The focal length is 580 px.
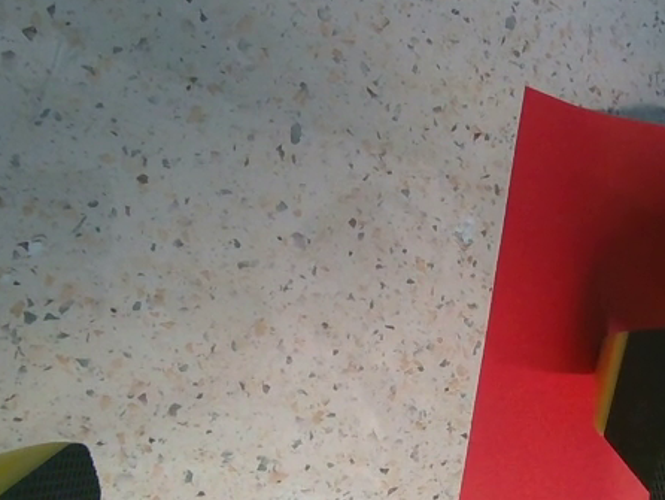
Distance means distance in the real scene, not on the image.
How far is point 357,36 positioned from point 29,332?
113 mm

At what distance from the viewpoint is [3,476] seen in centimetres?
7.8

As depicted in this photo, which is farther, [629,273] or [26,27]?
[629,273]

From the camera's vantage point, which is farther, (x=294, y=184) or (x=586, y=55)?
(x=586, y=55)

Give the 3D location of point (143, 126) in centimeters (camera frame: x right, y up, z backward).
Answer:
(-4.5, 2.9, -14.1)

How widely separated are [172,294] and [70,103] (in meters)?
0.049

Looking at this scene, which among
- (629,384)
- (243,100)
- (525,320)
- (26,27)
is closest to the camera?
(26,27)

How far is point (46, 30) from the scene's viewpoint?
13.2cm

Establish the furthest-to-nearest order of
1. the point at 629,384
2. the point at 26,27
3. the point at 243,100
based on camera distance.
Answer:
the point at 629,384 → the point at 243,100 → the point at 26,27

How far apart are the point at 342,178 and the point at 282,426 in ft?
0.231

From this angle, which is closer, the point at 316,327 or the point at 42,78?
the point at 42,78

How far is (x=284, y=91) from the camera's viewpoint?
6.11 inches

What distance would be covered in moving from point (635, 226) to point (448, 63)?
0.333 feet

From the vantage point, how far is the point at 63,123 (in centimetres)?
13.4

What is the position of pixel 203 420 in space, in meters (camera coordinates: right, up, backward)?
(-0.033, -0.044, -0.150)

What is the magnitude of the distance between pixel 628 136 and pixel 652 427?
0.109 m

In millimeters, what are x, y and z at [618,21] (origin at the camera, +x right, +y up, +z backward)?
(105, 84, -208)

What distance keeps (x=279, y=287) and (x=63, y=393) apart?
0.188 ft

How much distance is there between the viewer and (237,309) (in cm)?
15.3

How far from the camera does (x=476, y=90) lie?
18.2cm

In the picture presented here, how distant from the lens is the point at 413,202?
0.175m

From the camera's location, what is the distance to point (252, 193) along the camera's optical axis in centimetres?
15.3

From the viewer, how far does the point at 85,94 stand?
0.135 metres
